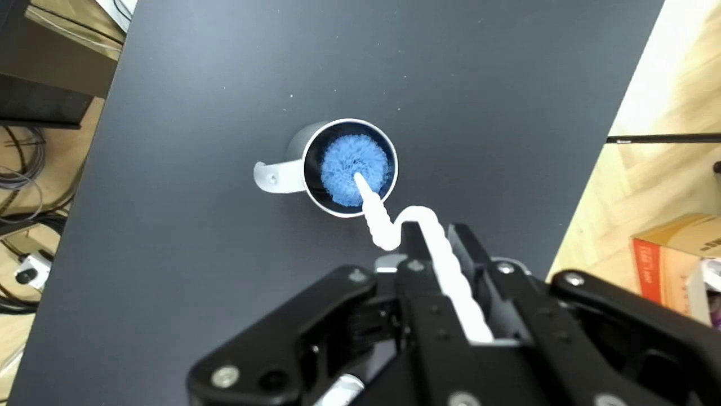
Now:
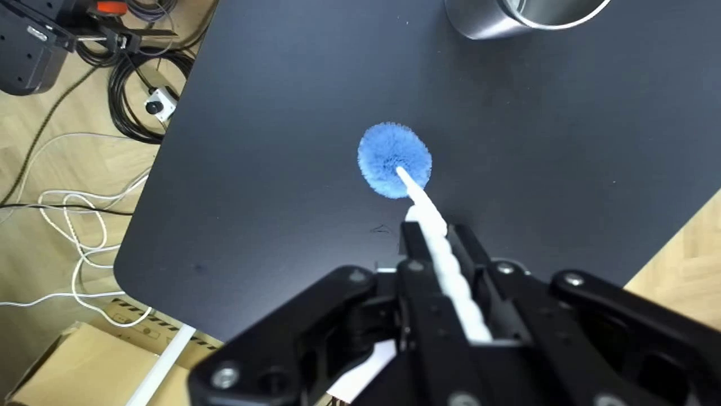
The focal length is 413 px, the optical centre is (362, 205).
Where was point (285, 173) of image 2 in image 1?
[172, 340]
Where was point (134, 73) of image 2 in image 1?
[0, 245]
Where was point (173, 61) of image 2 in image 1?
[46, 223]
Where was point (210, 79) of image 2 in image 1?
[76, 267]
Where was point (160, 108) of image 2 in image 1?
[33, 275]
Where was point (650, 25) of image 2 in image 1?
[459, 150]
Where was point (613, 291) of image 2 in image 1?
on the gripper
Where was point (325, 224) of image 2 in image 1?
hidden
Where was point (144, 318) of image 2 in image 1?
out of view
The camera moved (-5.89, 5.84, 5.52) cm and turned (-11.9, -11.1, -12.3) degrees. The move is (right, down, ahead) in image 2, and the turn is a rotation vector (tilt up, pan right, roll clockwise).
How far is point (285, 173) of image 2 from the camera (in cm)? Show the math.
In image 1: (172, 340)
Lens distortion: small
With the camera's turn undone = (172, 340) rotated by (11.9, 11.1, 12.3) degrees = (254, 214)
Shift in y = 214 - 173 = 41 px
Pixels from centre = 214 - 205 = 9 px
Depth = (focal length * move down - pixels from centre * move ahead) / shift = (413 * 5.84 - 9 * 5.52) / 41 = (2411.92 - 49.68) / 41 = 2362.24 / 41 = 57.6 cm
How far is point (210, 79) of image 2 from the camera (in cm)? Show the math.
In image 1: (76, 267)
Lens distortion: small
With the camera's turn undone = (76, 267) rotated by (11.9, 11.1, 12.3) degrees = (183, 131)
Shift in y = 131 - 79 = 52 px
Pixels from centre = 131 - 205 = -74 px
Depth = (focal length * move down - pixels from centre * move ahead) / shift = (413 * 5.84 - (-74) * 5.52) / 52 = (2411.92 - (-408.48)) / 52 = 2820.4 / 52 = 54.2 cm
